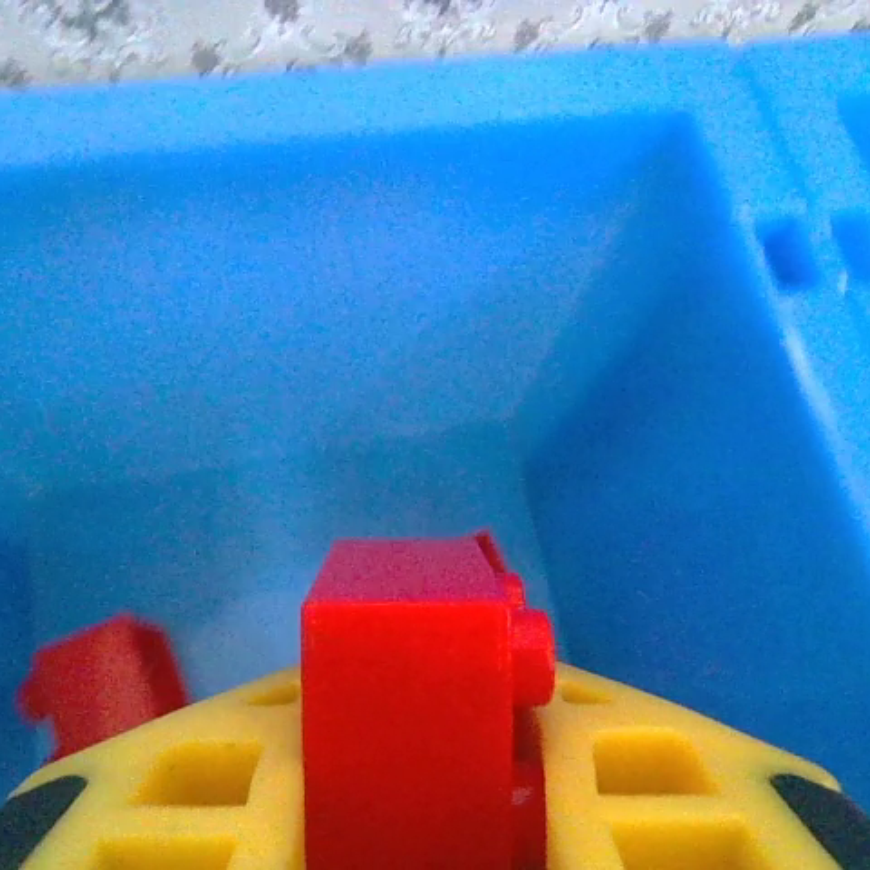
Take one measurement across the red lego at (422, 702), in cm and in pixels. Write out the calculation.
Real size ~ 2.3 cm
Endpoints: (303, 702), (544, 702)
Size in pixels = 544 - 303 = 241 px
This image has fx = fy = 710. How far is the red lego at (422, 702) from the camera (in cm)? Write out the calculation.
Depth = focal length * real size / size in pixels = 710 * 2.3 / 241 = 6.8 cm
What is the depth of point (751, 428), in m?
0.10
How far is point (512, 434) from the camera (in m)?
0.19
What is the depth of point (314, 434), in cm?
18.1
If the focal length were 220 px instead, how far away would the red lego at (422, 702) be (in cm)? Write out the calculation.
Depth = focal length * real size / size in pixels = 220 * 2.3 / 241 = 2.1 cm
